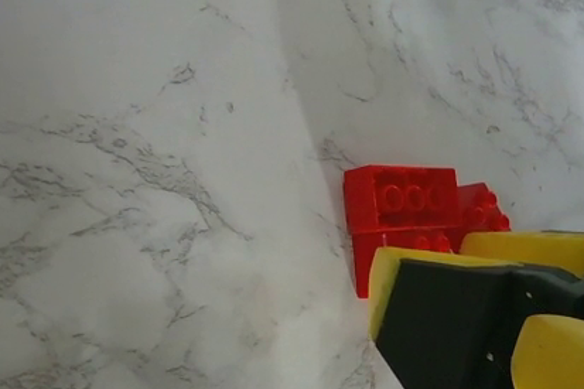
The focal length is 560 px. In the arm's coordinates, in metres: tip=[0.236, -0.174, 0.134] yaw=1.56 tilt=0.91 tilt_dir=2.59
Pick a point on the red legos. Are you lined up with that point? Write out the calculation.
Red legos: at (409, 210)
Going straight down, the gripper lands at: (44, 314)
Offset right in the image ≈ 0.169 m
Offset up in the image ≈ 0.051 m
Image right, in the arm's axes = (cos(yaw), sin(yaw)) = (cos(1.56), sin(1.56)) = (0.011, 1.000)
Image up, in the arm's axes = (-sin(yaw), cos(yaw)) = (-1.000, 0.011)
Move = offset right · image right + offset up · image up = 0.169 · (0.011, 1.000) + 0.051 · (-1.000, 0.011) = (-0.049, 0.170) m
Target = tip + move = (0.236, -0.174) + (-0.049, 0.170) = (0.187, -0.004) m
Distance to move = √((-0.049)² + 0.170²) = 0.177 m
Lined up (within 0.02 m)? 0.177 ≥ 0.02, so no
